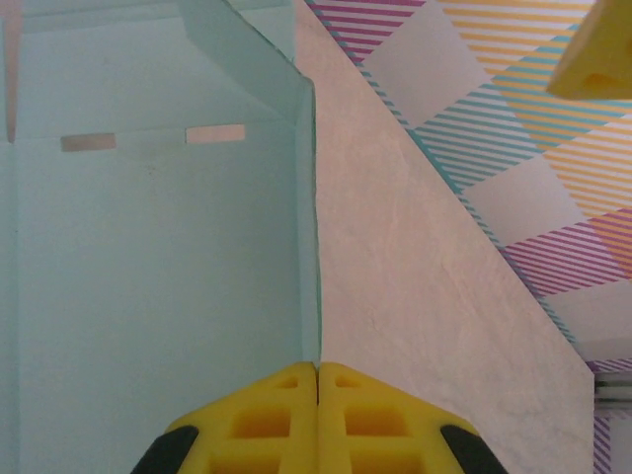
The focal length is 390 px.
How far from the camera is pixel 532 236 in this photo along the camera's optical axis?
0.425 meters

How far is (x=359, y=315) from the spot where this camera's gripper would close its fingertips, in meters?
0.180

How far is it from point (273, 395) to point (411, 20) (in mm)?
363

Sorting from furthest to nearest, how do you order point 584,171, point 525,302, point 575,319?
point 575,319
point 525,302
point 584,171

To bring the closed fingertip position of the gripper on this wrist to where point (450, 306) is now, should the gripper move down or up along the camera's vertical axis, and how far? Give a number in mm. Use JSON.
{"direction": "down", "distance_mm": 24}

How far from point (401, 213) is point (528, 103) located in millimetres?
153

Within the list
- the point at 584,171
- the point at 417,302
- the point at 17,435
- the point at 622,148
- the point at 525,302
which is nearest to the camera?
the point at 17,435

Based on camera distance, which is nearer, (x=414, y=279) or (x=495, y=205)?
(x=414, y=279)

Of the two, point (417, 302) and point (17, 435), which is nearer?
point (17, 435)

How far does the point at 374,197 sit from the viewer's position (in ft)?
1.046

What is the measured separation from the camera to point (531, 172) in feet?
1.247

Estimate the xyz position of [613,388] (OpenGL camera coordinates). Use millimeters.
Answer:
(384, -191, -489)

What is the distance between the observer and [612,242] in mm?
388

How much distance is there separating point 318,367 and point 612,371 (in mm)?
581

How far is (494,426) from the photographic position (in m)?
0.322

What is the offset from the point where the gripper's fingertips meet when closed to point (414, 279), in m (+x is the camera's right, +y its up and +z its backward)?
(0.083, 0.001, -0.225)

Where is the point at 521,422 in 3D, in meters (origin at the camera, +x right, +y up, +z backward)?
(0.191, -0.167, -0.349)

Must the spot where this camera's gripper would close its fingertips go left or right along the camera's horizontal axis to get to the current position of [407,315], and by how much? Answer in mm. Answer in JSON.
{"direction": "right", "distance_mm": 73}

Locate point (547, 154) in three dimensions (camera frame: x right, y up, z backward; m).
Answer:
(0.223, 0.079, -0.363)

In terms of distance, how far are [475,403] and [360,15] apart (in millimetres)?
358

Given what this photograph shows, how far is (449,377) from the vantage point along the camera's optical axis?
0.307 metres

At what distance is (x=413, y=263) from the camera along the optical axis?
0.324 m

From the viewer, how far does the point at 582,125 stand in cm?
33.5

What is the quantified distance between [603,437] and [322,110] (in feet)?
1.646

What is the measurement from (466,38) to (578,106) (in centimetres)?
11.1

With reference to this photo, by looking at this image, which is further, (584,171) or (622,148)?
(584,171)

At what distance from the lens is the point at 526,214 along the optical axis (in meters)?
0.411
